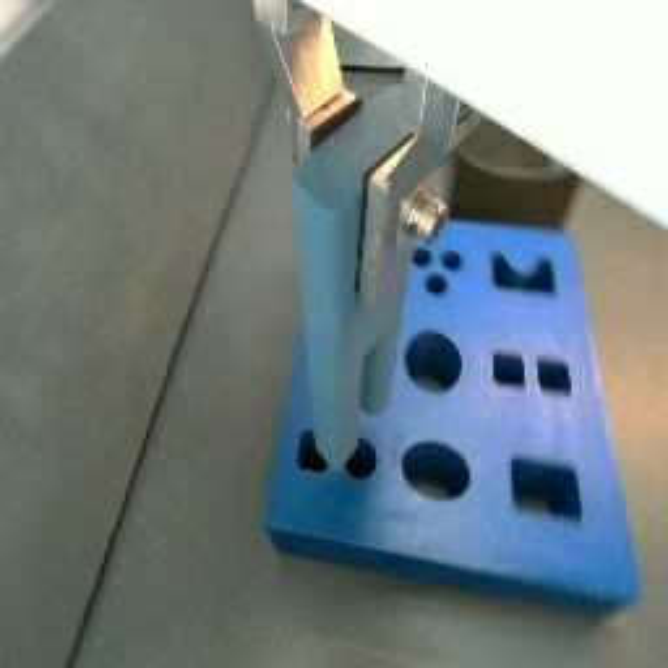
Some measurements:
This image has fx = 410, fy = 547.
estimated depth of the surface at x=66, y=56	14.8 inches
estimated depth of the surface at x=129, y=361	13.9 inches
estimated depth of the surface at x=194, y=249	16.9 inches
estimated depth of the surface at x=160, y=554	12.4 inches
estimated depth of the surface at x=541, y=340	12.5 inches
